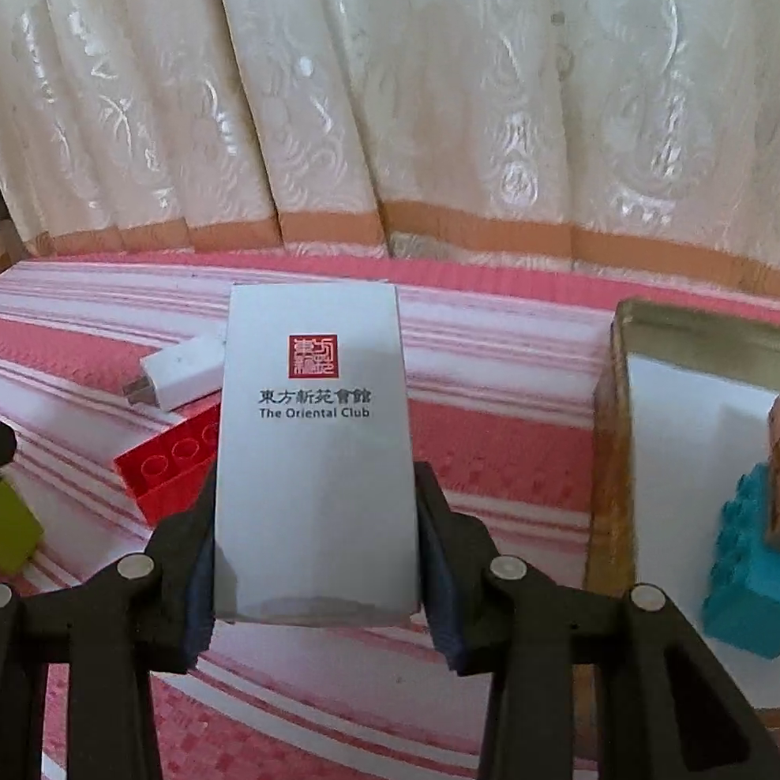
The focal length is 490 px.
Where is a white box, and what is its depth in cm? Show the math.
Location: (313, 473)
Opposite edges: (219, 453), (411, 453)
Apparent size = 411 - 219 = 192 px
Actual size ≈ 4.0 cm
Depth = focal length × actual size / apparent size = 490 × 4.0 / 192 = 10.2 cm
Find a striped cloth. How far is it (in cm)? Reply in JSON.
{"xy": [301, 729], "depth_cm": 11.7}
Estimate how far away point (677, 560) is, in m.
0.134
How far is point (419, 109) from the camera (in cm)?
32.7
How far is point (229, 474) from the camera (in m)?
0.095
